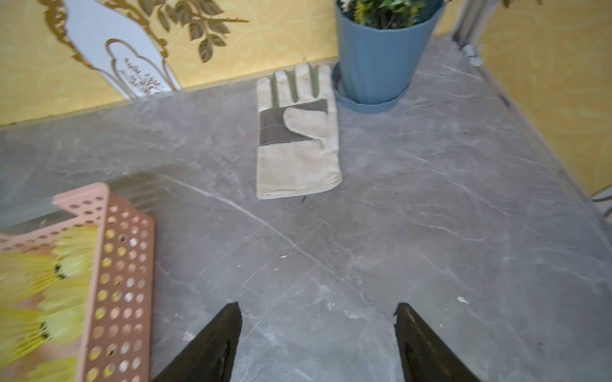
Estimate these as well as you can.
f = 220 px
* **the neon yellow shuttlecock located at <58, 370> left or right of hand:** Left
* **jaw tips to the neon yellow shuttlecock located at <58, 370> forward along the gripper's pointing direction:** 6 cm
* **fingers-to-neon yellow shuttlecock located at <58, 370> vertical offset, gripper frame:** Down 18 cm
